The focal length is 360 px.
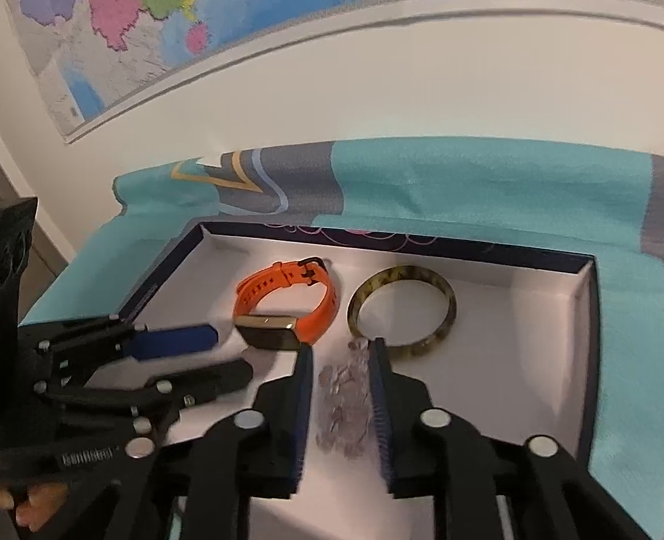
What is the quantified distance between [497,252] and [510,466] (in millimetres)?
134

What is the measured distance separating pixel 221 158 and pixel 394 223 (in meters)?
0.21

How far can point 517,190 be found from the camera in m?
0.23

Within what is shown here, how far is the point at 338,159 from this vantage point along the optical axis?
0.29 metres

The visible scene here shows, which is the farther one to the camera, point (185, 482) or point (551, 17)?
point (551, 17)

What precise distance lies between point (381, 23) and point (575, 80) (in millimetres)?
139

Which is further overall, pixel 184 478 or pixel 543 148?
pixel 543 148

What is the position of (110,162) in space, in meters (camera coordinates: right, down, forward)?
(-0.393, -0.188, 0.520)

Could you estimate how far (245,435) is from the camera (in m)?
0.07

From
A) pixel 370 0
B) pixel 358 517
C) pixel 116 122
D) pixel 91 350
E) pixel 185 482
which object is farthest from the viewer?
pixel 116 122

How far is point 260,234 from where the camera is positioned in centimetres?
26.8

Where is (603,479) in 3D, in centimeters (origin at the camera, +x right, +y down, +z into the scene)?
(11.6, 9.1, 9.8)

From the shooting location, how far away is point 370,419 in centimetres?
15.1

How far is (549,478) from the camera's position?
0.175 ft

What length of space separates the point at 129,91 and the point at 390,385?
1.549 feet

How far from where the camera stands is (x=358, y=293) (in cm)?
20.9

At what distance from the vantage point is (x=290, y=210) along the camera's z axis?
1.158 feet
